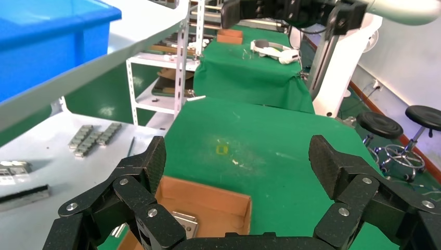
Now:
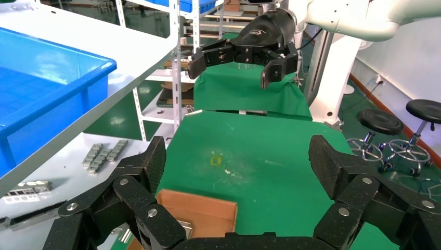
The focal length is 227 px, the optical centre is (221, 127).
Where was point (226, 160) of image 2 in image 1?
[233, 150]
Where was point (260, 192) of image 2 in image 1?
[272, 186]
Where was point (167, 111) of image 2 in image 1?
[162, 100]
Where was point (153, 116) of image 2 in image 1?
[147, 104]
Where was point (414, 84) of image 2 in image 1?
[412, 91]
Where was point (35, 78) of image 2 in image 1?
[13, 23]
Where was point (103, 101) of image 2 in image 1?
[101, 57]
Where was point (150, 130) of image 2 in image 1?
[144, 118]
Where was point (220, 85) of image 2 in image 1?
[222, 75]
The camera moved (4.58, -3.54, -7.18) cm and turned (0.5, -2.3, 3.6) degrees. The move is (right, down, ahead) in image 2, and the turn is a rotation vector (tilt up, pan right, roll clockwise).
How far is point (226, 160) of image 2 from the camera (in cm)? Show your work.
Same point in image 1: (233, 150)
Lens distortion: small
Without the rotation = (233, 150) rotated by (-0.5, 2.3, -3.6) degrees = (244, 151)
Shift in x = 244 − 226 = 18 px
Pixels from centre = 244 − 221 = 23 px
Depth = (focal length × move right − pixels from centre × move ahead) ÷ shift = (227 × 4.58 − 23 × (-7.18)) ÷ 18 = (1039.66 − (-165.14)) ÷ 18 = 1204.8 ÷ 18 = 66.9 cm
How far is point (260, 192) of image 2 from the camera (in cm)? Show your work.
Same point in image 1: (272, 186)
Lens distortion: small
Without the rotation = (272, 186) rotated by (-0.5, 2.3, -3.6) degrees = (286, 185)
Shift in x = 286 − 260 = 26 px
Pixels from centre = 286 − 221 = 65 px
Depth = (focal length × move right − pixels from centre × move ahead) ÷ shift = (227 × 4.58 − 65 × (-7.18)) ÷ 26 = (1039.66 − (-466.7)) ÷ 26 = 1506.36 ÷ 26 = 57.9 cm
